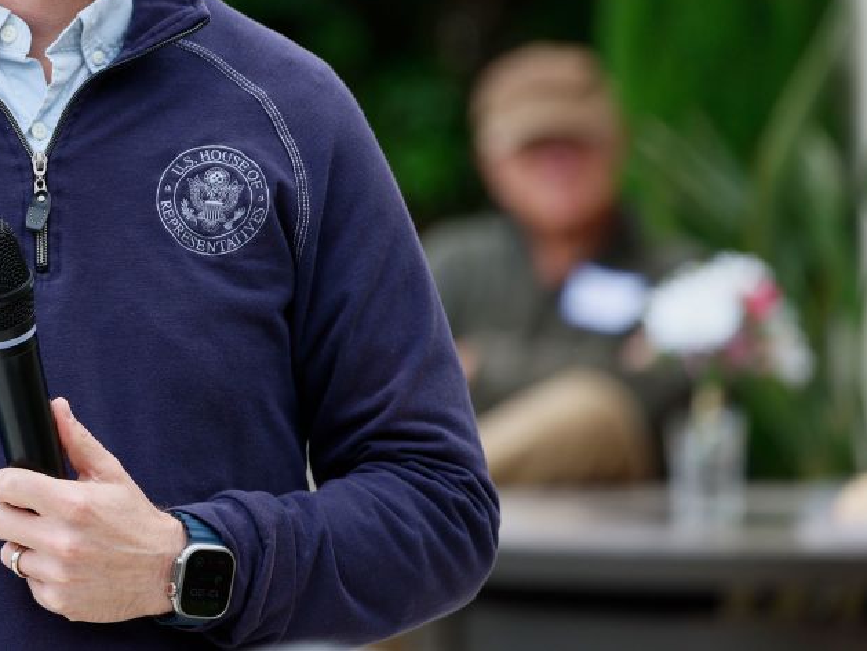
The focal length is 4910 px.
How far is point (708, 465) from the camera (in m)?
8.961
